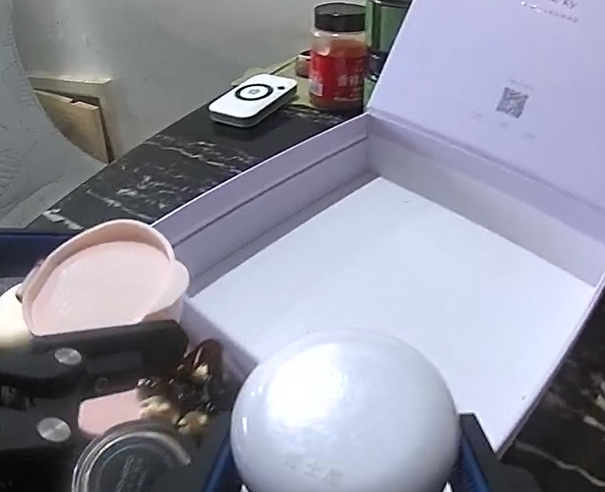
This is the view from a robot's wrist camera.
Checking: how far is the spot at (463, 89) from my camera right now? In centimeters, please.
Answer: 33.8cm
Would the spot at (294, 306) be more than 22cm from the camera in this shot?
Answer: Yes
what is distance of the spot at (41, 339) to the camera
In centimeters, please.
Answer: 11.2cm
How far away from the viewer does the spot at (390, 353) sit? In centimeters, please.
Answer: 10.4cm
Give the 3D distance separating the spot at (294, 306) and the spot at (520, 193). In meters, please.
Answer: 0.173m
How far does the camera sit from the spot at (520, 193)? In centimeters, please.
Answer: 31.8cm
